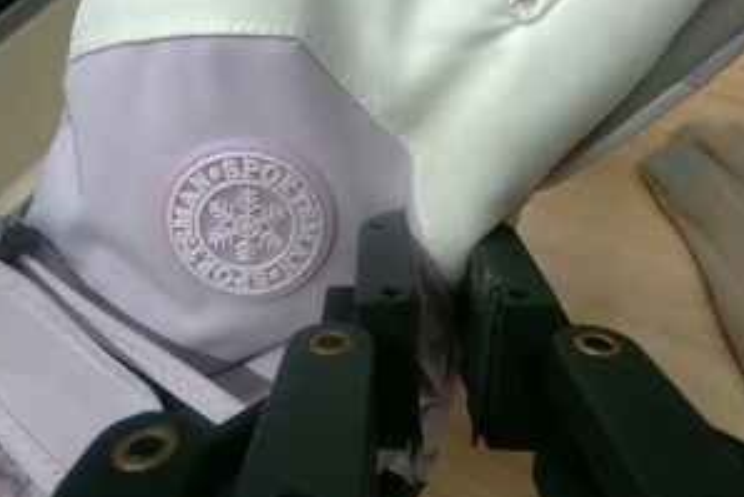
**Question:** Does the round snowflake badge have a width larger than 0.014 m? True or false?
**Answer:** true

**Question:** How far back from the lens is the round snowflake badge in m? Answer in a sentence.
**Answer:** The camera is separated from the round snowflake badge by 0.095 m.

